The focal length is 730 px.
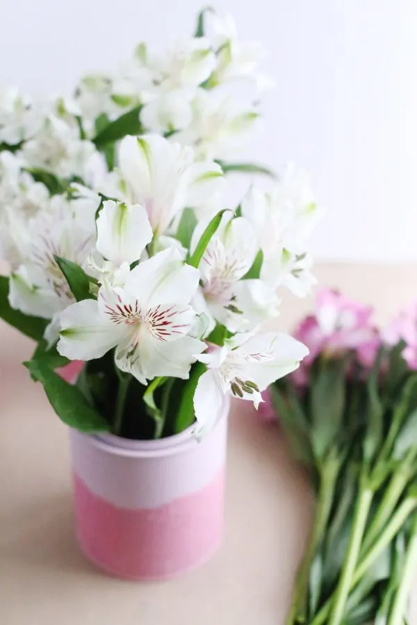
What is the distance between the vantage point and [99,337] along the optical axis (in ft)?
1.17

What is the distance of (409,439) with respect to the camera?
584mm

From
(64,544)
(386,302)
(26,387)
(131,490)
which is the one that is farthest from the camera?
(386,302)

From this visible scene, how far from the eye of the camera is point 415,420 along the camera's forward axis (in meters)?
0.59

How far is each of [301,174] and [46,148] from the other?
0.21 metres

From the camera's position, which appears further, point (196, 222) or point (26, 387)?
point (26, 387)

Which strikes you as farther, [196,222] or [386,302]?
[386,302]

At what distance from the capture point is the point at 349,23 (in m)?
0.79

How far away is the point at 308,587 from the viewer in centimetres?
53

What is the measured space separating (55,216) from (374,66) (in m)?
0.51

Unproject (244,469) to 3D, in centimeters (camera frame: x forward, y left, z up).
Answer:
(65, -3, -14)

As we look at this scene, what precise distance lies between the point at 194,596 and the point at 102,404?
17 centimetres

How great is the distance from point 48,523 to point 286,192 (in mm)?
334

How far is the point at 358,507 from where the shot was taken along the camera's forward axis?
22.1 inches

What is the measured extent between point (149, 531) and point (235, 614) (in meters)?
0.10

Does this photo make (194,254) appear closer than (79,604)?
Yes

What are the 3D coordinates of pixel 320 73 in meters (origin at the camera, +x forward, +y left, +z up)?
(0.83, -0.13, 0.27)

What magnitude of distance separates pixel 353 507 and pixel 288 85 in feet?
1.61

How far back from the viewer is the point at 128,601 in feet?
1.76

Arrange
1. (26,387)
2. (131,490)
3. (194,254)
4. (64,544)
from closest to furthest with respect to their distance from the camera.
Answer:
1. (194,254)
2. (131,490)
3. (64,544)
4. (26,387)

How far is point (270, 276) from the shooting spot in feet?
1.35

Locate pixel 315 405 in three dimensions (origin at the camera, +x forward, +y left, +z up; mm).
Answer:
(632, -92, -80)

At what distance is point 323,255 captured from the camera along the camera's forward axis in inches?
38.2
